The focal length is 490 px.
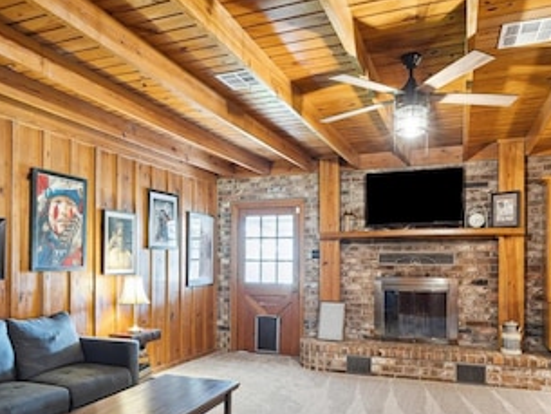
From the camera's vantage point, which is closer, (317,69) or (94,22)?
(94,22)

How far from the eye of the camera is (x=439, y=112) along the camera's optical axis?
15.6 ft

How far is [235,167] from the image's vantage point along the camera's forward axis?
6.71m

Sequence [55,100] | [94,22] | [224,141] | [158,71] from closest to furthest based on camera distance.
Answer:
[94,22] → [158,71] → [55,100] → [224,141]

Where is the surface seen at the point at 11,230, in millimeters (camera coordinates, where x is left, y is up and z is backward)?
(2092, -203, -3899)

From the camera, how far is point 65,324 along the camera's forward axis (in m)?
3.94

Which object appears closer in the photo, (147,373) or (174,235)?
(147,373)

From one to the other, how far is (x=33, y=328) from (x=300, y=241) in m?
3.68

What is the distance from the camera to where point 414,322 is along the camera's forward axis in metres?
5.84

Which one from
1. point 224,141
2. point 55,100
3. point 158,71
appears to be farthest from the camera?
point 224,141

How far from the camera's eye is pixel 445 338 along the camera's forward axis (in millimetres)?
5665

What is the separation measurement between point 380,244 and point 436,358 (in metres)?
1.55

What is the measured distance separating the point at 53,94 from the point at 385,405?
147 inches

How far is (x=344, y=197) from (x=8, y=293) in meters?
4.01

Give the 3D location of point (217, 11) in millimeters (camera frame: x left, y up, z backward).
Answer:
(302, 999, -2689)

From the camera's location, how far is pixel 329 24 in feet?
9.55

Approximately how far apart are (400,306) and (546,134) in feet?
7.98

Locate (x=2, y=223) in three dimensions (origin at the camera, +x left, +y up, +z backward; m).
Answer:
(2.11, -0.14, -3.81)

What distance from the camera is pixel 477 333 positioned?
563cm

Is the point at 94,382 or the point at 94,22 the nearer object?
the point at 94,22

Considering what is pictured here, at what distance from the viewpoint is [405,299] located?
19.5 ft

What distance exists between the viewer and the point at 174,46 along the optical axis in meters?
3.16

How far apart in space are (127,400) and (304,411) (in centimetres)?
174
